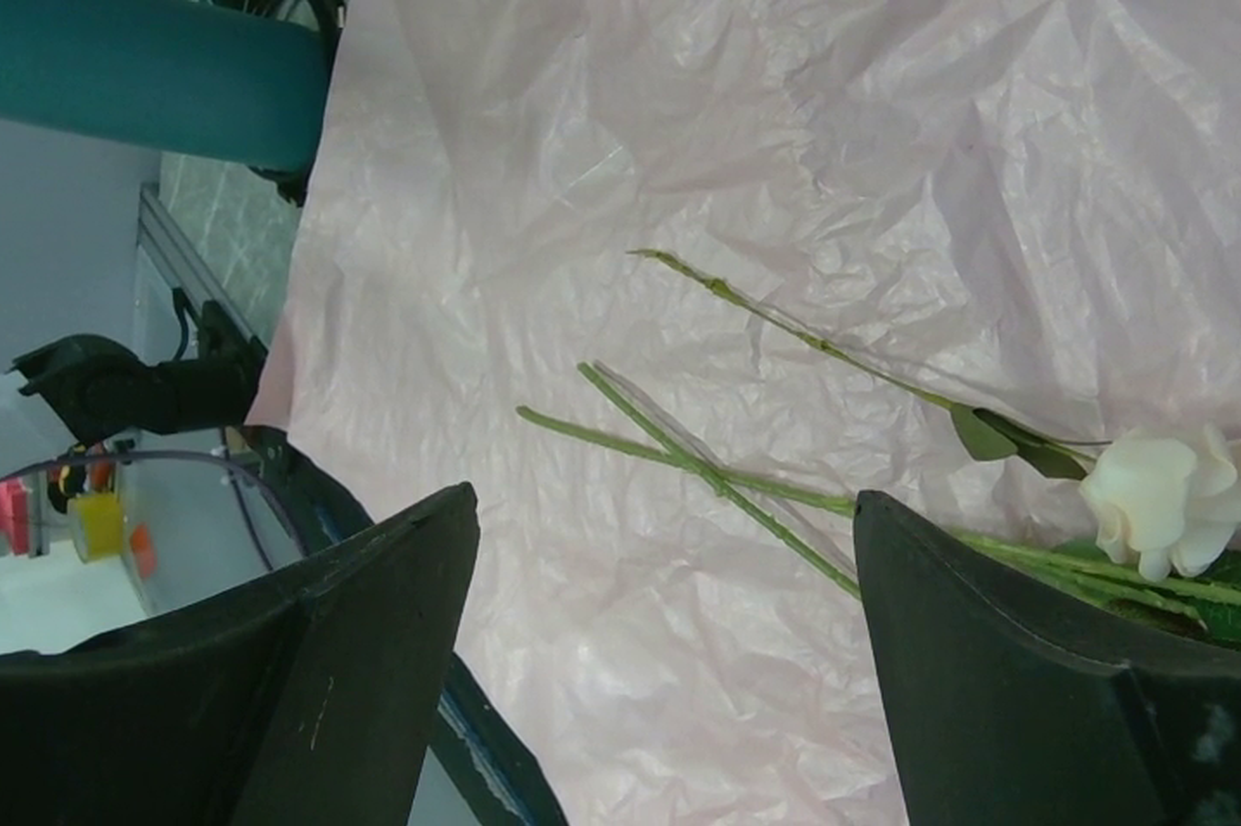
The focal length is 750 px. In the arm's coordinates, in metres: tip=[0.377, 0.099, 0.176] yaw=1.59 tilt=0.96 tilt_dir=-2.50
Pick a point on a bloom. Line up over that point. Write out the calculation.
Bloom: at (1177, 491)
Spot straight below the gripper: (955, 414)
Error right in the image ~ 0.074 m
Error up in the image ~ -0.010 m
Image right, in the arm's axes = (cos(yaw), sin(yaw)) = (cos(1.59), sin(1.59)) = (-0.019, 1.000)
Image up, in the arm's axes = (-sin(yaw), cos(yaw)) = (-1.000, -0.019)
Move = error right * image right + error up * image up = 0.074 * (-0.019, 1.000) + (-0.010) * (-1.000, -0.019) = (0.009, 0.074) m
Goal = tip + move = (0.377, 0.099) + (0.009, 0.074) = (0.386, 0.173) m
Length of the move = sqrt(0.009**2 + 0.074**2) = 0.075 m
Lined up to begin with (within 0.02 m)? 0.075 >= 0.02, so no
